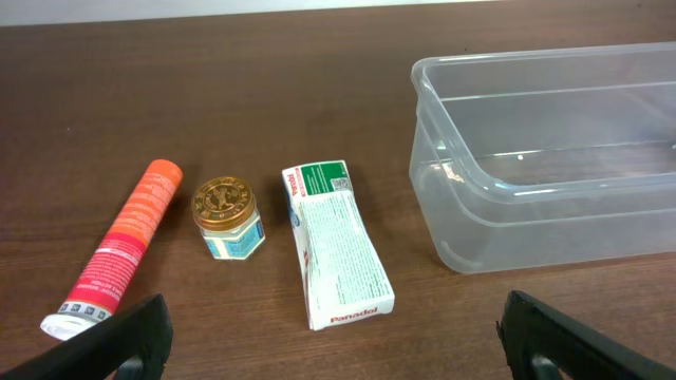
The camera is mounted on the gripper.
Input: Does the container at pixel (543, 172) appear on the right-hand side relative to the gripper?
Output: yes
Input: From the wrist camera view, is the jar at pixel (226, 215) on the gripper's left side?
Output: yes
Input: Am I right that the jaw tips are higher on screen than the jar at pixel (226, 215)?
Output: no
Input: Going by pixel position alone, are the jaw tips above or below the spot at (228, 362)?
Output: above
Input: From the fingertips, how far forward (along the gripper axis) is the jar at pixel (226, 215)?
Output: around 11.6cm
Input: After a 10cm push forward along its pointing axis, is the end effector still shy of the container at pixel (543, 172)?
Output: yes
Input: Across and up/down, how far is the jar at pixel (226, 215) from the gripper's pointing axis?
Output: left 7.0cm / down 3.7cm
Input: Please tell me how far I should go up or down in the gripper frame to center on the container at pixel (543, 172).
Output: down 4.9cm
